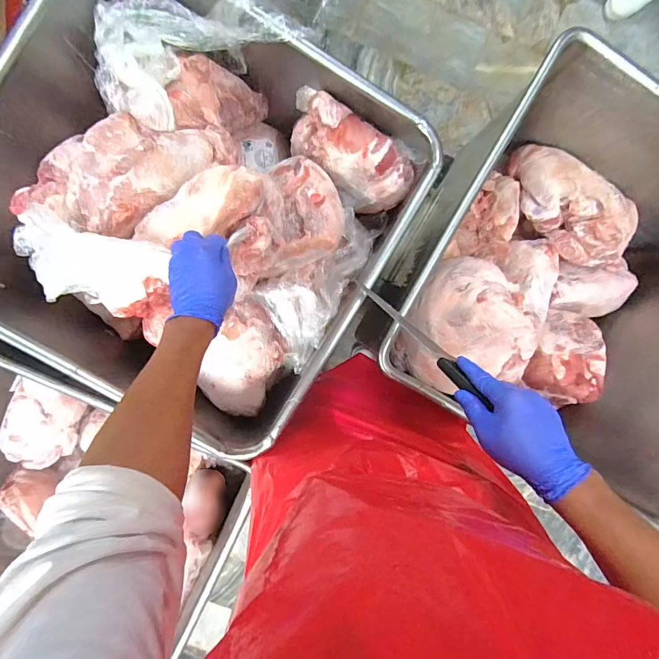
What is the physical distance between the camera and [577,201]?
2.738ft

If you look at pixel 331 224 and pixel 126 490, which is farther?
pixel 331 224

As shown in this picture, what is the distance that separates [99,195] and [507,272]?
2.727ft

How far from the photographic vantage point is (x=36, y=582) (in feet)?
0.768

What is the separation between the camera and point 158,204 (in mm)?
607

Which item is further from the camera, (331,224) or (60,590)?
(331,224)

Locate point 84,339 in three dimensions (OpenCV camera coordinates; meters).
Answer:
(-0.519, 0.022, 0.810)

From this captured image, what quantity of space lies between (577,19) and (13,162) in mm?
1579

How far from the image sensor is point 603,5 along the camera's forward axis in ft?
3.941

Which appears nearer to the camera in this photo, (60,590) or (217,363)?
(60,590)

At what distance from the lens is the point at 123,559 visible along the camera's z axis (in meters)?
0.269

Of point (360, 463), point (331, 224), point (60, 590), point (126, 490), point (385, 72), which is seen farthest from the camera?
point (385, 72)

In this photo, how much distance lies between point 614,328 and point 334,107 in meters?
0.896

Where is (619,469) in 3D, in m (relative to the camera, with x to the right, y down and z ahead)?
(0.631, 0.304, 0.833)

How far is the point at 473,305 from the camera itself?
0.710 meters

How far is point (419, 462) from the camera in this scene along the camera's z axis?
51.0cm

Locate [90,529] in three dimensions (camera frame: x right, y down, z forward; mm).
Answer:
(-167, 139, 268)

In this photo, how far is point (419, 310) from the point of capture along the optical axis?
800 millimetres

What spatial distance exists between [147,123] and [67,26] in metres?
0.216

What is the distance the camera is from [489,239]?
84.8cm

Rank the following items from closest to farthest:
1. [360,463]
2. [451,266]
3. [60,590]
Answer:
[60,590], [360,463], [451,266]

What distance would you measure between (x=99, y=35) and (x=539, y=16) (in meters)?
1.268

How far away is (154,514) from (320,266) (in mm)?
588
